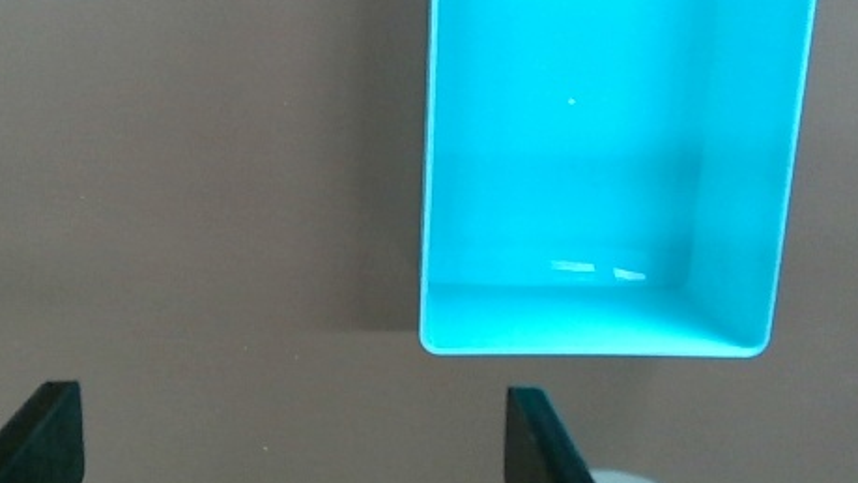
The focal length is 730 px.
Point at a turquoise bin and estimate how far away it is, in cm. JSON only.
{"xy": [625, 6], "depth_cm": 54.4}
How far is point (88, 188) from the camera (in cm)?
57.4
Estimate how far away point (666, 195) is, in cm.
57.0
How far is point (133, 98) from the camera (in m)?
0.56
